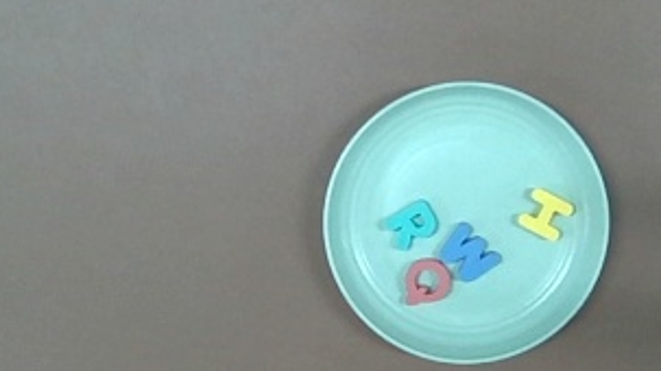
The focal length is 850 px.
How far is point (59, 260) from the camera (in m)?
0.625
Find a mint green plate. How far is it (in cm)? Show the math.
Pixel: (457, 145)
Endpoints: (323, 223), (607, 223)
Size in pixels = 607 - 323 = 284 px
True size ~ 20.0 cm
Depth = focal length * true size / size in pixels = 850 * 20.0 / 284 = 59.9 cm
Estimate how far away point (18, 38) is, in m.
0.605
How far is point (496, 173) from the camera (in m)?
0.611
